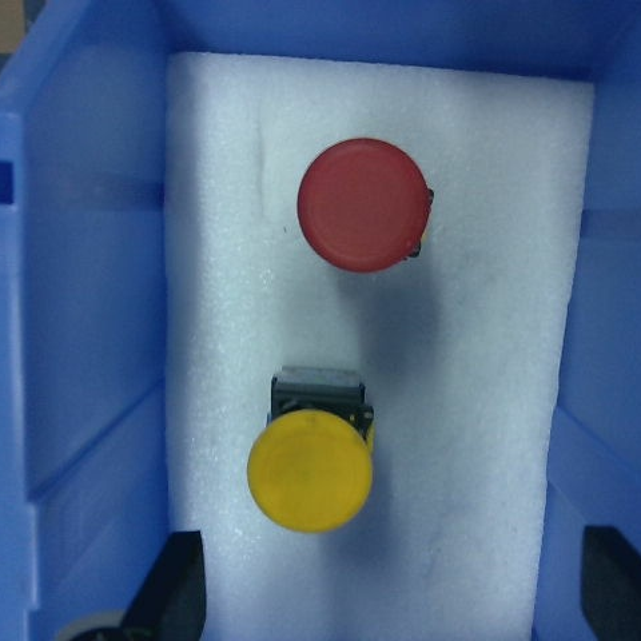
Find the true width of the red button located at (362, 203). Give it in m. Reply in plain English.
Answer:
Edge to edge, the red button located at (362, 203) spans 0.038 m.
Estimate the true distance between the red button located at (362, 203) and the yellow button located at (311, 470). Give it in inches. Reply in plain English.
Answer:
The Euclidean distance from the red button located at (362, 203) to the yellow button located at (311, 470) measures 3.3 in.
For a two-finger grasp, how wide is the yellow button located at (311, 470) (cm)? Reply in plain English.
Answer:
The yellow button located at (311, 470) has a width of 3.8 cm.
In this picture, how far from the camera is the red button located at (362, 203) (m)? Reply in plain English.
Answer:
In this image, the depth of the red button located at (362, 203) is roughly 0.175 m.
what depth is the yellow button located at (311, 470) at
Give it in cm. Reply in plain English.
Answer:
In this image, the depth of the yellow button located at (311, 470) is roughly 19.5 cm.
